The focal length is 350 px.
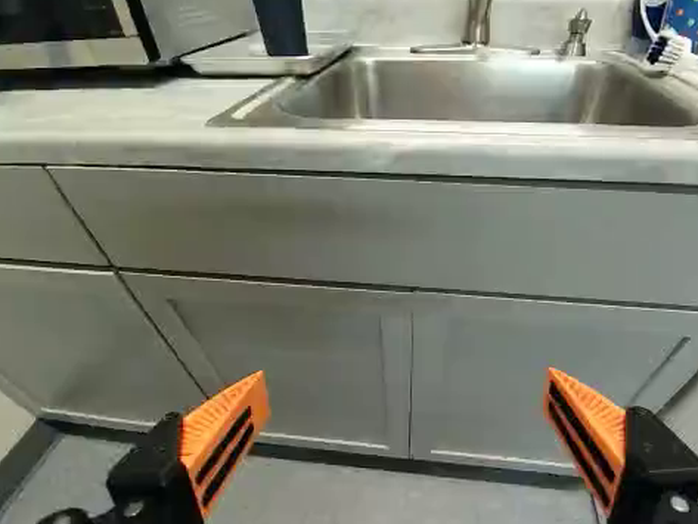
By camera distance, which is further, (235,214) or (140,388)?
(140,388)

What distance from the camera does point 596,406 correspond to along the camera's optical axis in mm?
124

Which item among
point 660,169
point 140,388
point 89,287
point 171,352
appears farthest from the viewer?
point 140,388

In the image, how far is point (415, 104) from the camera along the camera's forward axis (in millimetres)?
781

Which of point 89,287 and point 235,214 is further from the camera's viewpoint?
point 89,287

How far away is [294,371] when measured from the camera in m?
0.68

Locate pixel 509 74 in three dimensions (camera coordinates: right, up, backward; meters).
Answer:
(0.322, 0.373, -0.706)

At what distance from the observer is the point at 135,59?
595 mm

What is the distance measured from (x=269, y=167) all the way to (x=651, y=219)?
42.1cm

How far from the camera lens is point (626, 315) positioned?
1.398 feet

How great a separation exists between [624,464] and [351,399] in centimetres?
65.8

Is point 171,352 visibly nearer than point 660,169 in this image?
No

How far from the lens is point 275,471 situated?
2.990ft

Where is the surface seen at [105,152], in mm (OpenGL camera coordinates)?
(-273, 121, -462)

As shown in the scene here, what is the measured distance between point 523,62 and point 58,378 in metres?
1.23

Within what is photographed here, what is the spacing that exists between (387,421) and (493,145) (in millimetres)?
616

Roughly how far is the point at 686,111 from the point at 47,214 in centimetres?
84.7

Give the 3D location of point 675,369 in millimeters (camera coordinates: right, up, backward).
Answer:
(511, -166, -467)

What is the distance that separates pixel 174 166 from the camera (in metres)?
0.45

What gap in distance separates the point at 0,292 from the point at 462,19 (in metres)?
1.03

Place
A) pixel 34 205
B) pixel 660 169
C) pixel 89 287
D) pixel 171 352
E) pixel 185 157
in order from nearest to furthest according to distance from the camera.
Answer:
pixel 660 169 → pixel 185 157 → pixel 34 205 → pixel 89 287 → pixel 171 352

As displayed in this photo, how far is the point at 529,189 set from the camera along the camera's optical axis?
14.19 inches

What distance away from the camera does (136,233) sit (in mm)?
528
